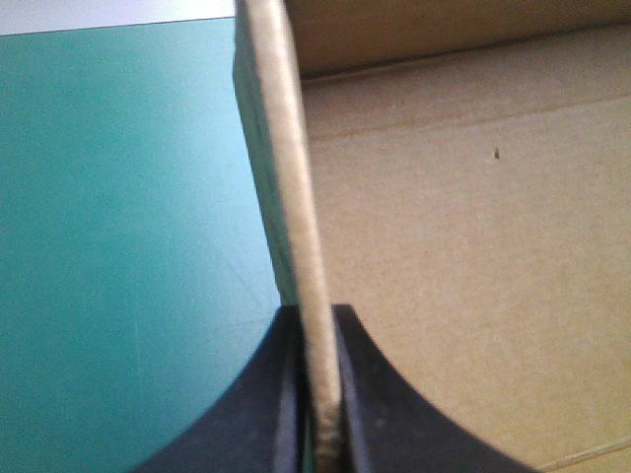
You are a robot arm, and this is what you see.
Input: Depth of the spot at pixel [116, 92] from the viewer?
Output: ~45.3cm
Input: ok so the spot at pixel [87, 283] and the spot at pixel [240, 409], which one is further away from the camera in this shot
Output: the spot at pixel [87, 283]
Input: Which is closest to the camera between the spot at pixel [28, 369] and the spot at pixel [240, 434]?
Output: the spot at pixel [240, 434]
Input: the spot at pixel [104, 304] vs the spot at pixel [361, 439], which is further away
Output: the spot at pixel [104, 304]
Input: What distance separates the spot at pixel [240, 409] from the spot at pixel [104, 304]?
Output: ~31.2cm
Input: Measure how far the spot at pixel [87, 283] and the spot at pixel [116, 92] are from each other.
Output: ~18.9cm
